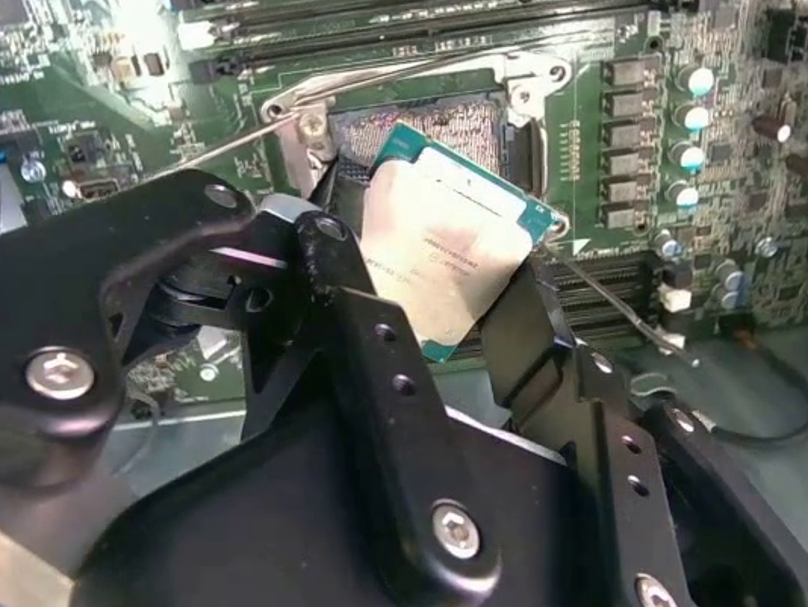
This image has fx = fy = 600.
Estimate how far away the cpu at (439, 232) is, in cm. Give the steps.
Actual size ≈ 4.6 cm
Opposite edges: (372, 168), (502, 291)
Size in pixels = √((502 - 372)² + (291 - 168)²) = 179 px
Depth = focal length × actual size / size in pixels = 600 × 4.6 / 179 = 15.4 cm
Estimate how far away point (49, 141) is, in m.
0.20
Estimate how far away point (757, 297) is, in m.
0.25
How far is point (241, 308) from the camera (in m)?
0.11
